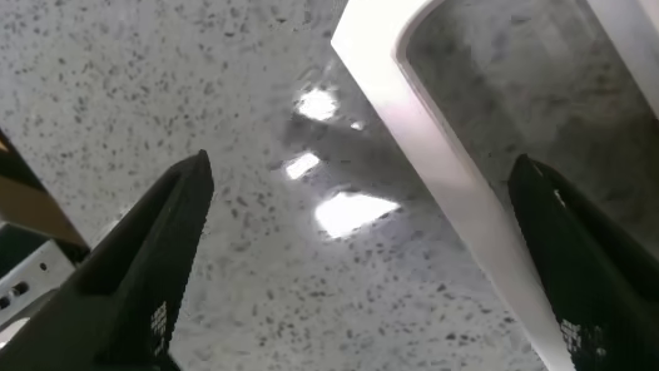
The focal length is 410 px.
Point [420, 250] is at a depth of 15.3 cm.
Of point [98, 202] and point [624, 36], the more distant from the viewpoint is point [98, 202].
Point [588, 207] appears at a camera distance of 9.9 cm.
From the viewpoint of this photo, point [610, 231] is 9.2 cm away.
